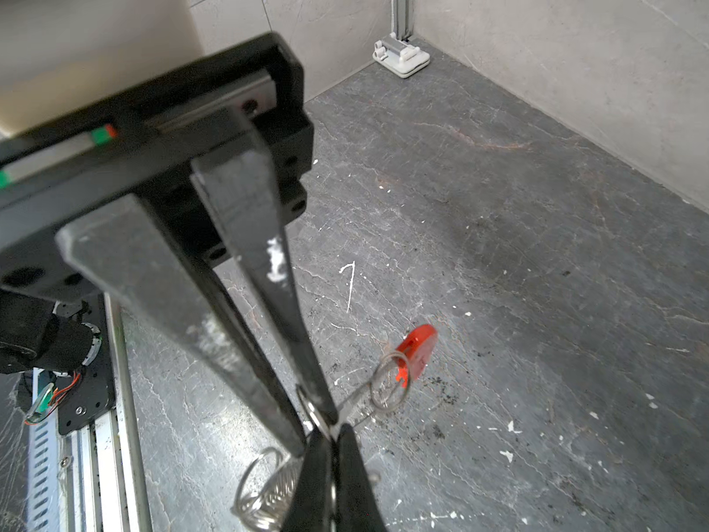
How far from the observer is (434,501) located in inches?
11.21

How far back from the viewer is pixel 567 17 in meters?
0.418

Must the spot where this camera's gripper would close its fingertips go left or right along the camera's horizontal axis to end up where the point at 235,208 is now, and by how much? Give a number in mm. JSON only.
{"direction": "left", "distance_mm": 23}

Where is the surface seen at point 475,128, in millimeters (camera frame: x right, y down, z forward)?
(190, -204, 488)

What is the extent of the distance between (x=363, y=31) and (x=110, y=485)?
0.832m

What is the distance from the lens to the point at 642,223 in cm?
38.0

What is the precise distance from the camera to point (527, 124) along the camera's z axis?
1.559 feet

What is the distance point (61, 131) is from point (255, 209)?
0.049 meters

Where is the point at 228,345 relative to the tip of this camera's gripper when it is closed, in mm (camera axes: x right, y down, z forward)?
(-25, -31, -19)

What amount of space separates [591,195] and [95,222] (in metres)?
0.504

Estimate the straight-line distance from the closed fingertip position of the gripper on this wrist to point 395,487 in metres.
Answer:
0.254

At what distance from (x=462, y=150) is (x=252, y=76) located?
0.447 m

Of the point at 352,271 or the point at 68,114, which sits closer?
the point at 68,114

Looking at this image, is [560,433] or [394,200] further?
[394,200]

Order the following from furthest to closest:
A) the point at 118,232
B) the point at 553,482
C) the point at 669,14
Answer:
1. the point at 669,14
2. the point at 553,482
3. the point at 118,232

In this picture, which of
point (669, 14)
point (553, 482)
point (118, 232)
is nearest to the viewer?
point (118, 232)

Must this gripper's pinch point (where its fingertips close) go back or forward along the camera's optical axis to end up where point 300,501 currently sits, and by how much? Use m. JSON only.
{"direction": "back", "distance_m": 0.031}

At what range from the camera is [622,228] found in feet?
1.249

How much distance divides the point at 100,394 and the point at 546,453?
1.690ft

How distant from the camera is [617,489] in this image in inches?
10.83

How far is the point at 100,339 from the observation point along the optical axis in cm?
40.1

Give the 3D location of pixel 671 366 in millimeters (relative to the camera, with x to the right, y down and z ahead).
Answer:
(306, 91, 311)

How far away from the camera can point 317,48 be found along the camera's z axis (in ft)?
2.018

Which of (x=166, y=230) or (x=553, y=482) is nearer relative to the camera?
(x=166, y=230)

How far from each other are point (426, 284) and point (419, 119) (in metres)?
0.293

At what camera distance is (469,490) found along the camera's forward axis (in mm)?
286

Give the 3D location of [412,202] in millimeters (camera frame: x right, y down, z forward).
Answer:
(82, -87, 443)
